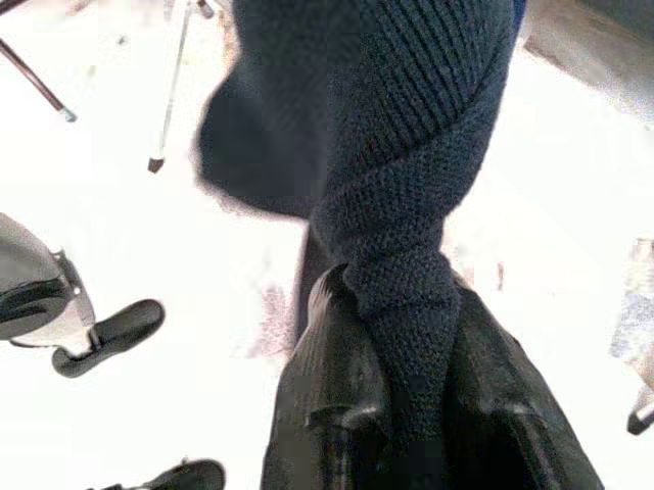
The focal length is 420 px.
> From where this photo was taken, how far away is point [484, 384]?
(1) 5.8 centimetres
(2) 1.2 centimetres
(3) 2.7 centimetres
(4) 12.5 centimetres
1
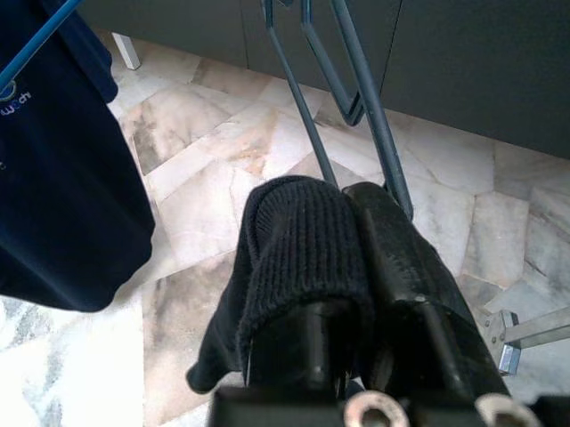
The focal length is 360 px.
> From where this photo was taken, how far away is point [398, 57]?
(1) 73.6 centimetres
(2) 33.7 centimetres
1
